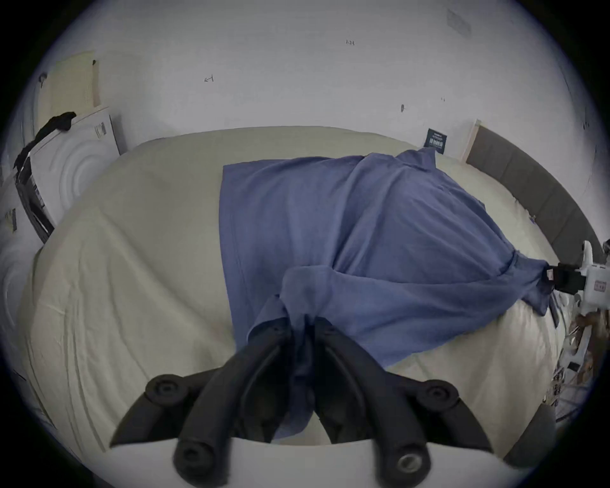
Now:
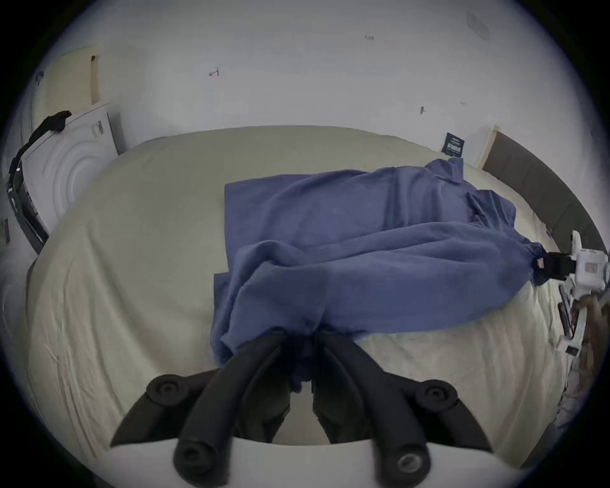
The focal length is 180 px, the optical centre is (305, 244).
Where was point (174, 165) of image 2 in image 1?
[176, 160]
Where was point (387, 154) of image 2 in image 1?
[362, 147]
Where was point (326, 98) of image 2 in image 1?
[311, 101]
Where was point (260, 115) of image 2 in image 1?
[251, 117]
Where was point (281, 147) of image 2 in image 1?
[267, 144]
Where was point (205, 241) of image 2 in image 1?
[204, 208]
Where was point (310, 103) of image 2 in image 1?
[296, 105]
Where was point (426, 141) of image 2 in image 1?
[408, 137]
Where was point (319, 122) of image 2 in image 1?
[305, 122]
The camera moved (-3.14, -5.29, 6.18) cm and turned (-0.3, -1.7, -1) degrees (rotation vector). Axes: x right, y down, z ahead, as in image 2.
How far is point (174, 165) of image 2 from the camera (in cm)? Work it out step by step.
Same point in image 1: (176, 160)
Lens distortion: too large to triangulate
Depth ≈ 31.4 cm
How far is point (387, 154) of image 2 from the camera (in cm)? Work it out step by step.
Same point in image 1: (362, 147)
Lens distortion: too large to triangulate
Depth ≈ 43.4 cm
